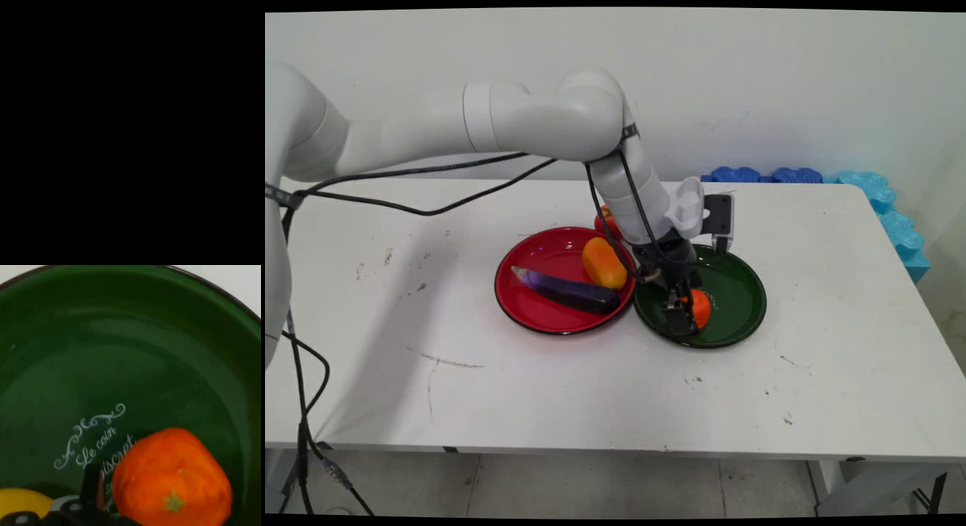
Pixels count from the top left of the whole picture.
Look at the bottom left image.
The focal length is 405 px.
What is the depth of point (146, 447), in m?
0.189
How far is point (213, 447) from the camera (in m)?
0.229
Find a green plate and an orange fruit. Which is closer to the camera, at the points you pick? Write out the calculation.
Green plate: pixel (44, 351), depth ≈ 24.0 cm
Orange fruit: pixel (172, 482), depth ≈ 18.3 cm
Comparison: 18.3 < 24.0
Closer to the camera: orange fruit
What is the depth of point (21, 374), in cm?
24.2
